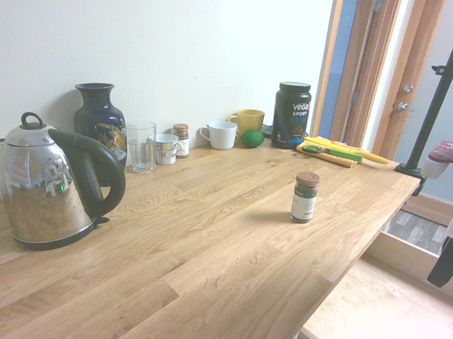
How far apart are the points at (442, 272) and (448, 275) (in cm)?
0.6
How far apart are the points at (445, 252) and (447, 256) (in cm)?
0.5
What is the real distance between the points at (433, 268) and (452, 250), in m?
0.04
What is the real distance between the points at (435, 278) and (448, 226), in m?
0.12
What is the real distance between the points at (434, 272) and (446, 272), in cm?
1.5
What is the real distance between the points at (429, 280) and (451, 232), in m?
0.12
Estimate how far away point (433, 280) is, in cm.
38.4
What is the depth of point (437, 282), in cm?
38.2
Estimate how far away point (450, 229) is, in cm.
31.0
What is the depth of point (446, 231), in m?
0.32
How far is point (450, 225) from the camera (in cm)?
31.0
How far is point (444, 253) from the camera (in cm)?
35.8
